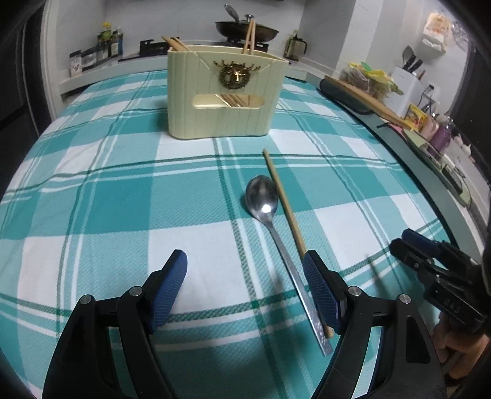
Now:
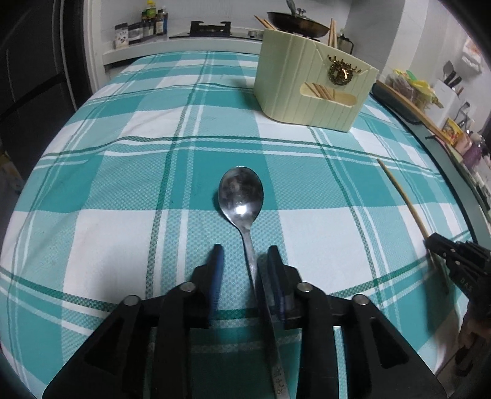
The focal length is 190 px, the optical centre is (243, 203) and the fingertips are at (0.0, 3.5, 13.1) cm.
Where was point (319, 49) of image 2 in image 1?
[203, 58]
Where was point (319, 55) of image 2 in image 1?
[205, 64]
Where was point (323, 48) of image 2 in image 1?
[207, 56]
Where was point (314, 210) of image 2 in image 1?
[185, 227]
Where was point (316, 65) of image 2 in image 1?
[203, 75]
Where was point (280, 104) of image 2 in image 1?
[178, 122]
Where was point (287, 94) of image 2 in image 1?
[181, 110]
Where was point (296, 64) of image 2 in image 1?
[182, 80]
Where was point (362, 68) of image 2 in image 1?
[261, 65]
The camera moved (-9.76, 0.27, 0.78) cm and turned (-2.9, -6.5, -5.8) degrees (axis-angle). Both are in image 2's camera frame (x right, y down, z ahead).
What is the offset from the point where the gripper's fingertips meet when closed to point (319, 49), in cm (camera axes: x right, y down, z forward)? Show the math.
Match in image 1: (203, 58)
Lens distortion: too large to triangulate
Depth ~ 15.1 cm
Right of the camera ~ 8.7 cm
Down from the camera ~ -17.7 cm
Offset = (right, down, depth) - fingertips = (8.7, -17.7, 15.1) - (0.0, 3.5, 13.1) = (8.7, -21.2, 2.0) cm
Is that point where the fingertips would close? no
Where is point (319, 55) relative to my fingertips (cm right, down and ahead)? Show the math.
Match in image 1: (205, 64)
Lens distortion: too large to triangulate
Depth ~ 15.8 cm
Right of the camera ~ 8.9 cm
Down from the camera ~ -17.2 cm
Offset = (right, down, depth) - fingertips = (8.9, -17.2, 15.8) - (0.0, 3.5, 13.1) = (8.9, -20.7, 2.7) cm
Is that point where the fingertips would close? no
